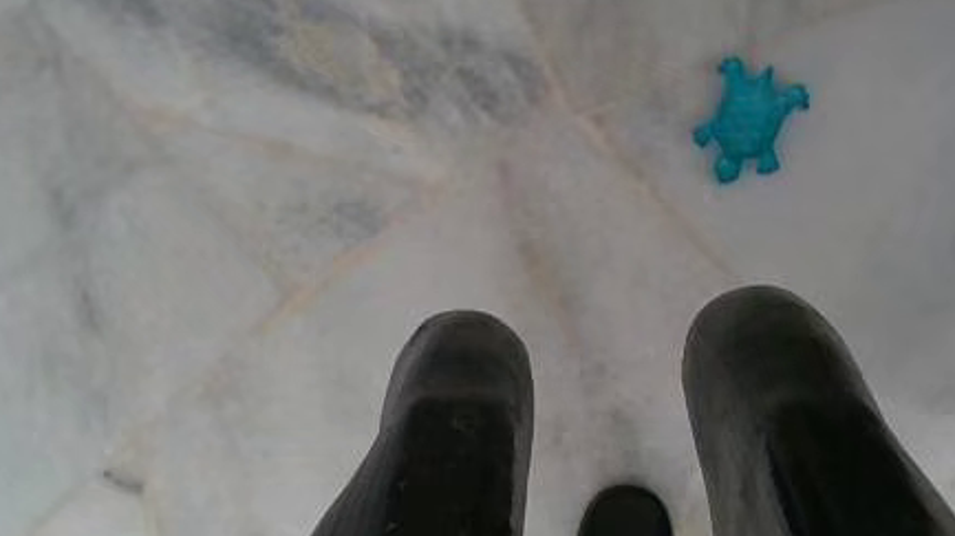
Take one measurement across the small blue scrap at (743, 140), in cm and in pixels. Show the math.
True size ≈ 9.0 cm
Edges: (729, 181), (770, 67)
Size in pixels = sqrt((770 - 729)^2 + (181 - 67)^2) = 121 px
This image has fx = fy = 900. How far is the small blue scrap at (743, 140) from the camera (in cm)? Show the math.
Distance from the camera = focal length * true size / size in pixels = 900 * 9.0 / 121 = 66.9 cm
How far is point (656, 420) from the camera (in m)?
0.65
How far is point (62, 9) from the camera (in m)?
0.68
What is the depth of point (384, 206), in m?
0.66
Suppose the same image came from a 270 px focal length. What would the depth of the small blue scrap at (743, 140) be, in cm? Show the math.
Distance from the camera = focal length * true size / size in pixels = 270 * 9.0 / 121 = 20.1 cm
